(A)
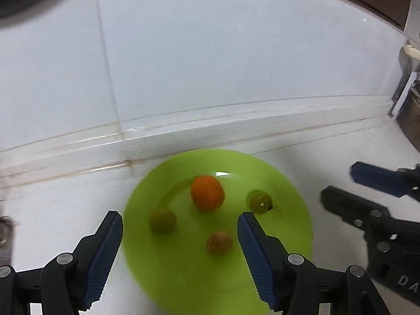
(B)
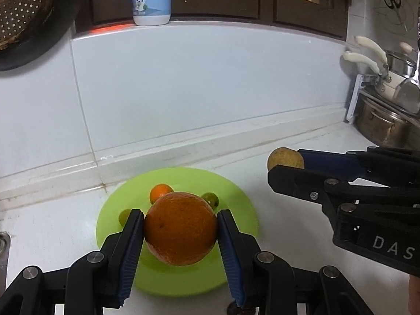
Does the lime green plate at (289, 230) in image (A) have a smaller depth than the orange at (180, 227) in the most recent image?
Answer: no
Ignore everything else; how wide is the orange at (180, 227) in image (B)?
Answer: 3.8 centimetres
